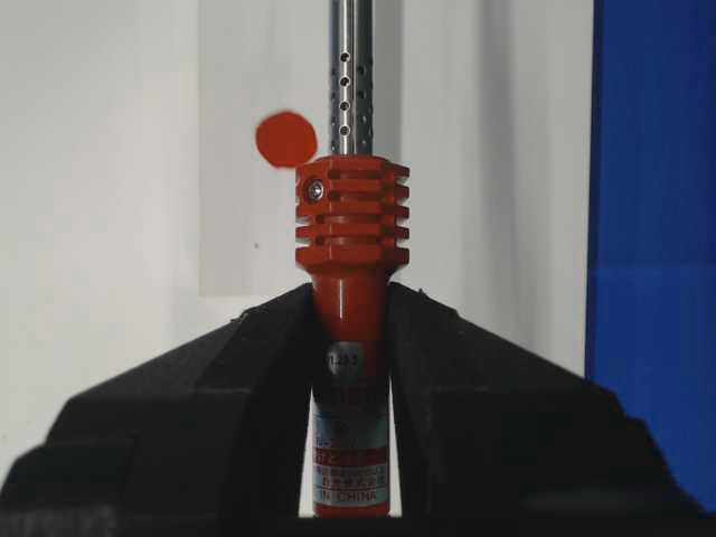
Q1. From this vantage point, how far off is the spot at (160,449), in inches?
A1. The depth is 2.8 inches.

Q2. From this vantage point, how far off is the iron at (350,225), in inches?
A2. The depth is 5.7 inches.

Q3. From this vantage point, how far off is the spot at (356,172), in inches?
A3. The depth is 5.7 inches.

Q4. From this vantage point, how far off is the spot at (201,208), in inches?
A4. The depth is 9.3 inches.

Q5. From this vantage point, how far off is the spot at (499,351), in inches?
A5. The depth is 3.8 inches.

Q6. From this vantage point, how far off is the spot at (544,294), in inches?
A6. The depth is 10.4 inches.

